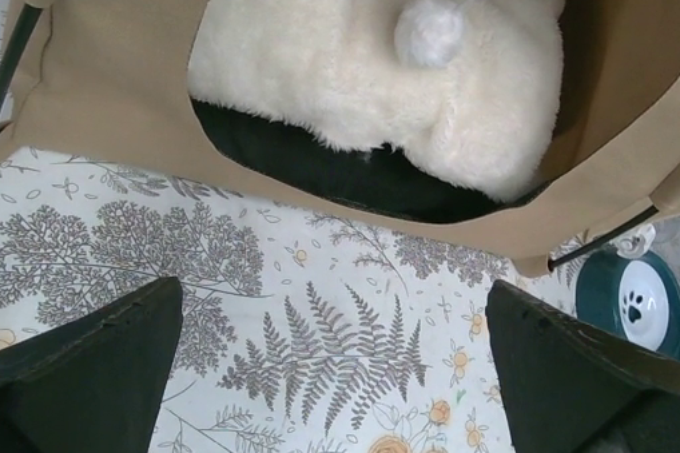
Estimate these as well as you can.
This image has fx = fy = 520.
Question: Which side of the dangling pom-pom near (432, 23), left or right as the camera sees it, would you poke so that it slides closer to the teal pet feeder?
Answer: left

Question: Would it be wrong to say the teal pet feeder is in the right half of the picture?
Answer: no

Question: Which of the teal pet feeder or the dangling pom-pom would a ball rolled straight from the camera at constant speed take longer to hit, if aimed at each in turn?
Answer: the teal pet feeder

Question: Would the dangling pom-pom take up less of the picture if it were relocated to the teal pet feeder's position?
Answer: yes

